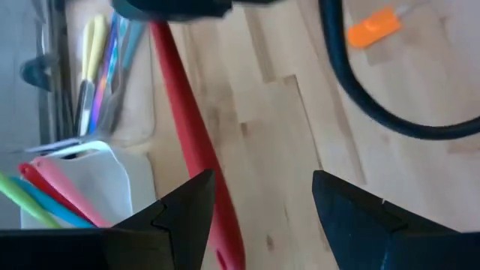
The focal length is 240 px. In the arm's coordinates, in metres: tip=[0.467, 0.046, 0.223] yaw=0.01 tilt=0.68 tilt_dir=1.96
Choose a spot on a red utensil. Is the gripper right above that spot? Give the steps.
Red utensil: at (28, 172)
Going straight down, the gripper lands at: (298, 195)
Error right in the picture ≈ -0.312 m
Error up in the picture ≈ 0.025 m
Picture right, in the arm's axes = (cos(yaw), sin(yaw)) = (cos(0.01), sin(0.01)) = (1.000, 0.010)
Picture up, in the arm's axes = (-sin(yaw), cos(yaw)) = (-0.010, 1.000)
Move = error right · picture right + error up · picture up = -0.312 · (1.000, 0.010) + 0.025 · (-0.010, 1.000) = (-0.312, 0.022) m
Target = tip + move = (0.467, 0.046) + (-0.312, 0.022) = (0.155, 0.068) m
Distance to move = √((-0.312)² + 0.022²) = 0.313 m
Lined up (within 0.02 m)? 0.313 ≥ 0.02, so no
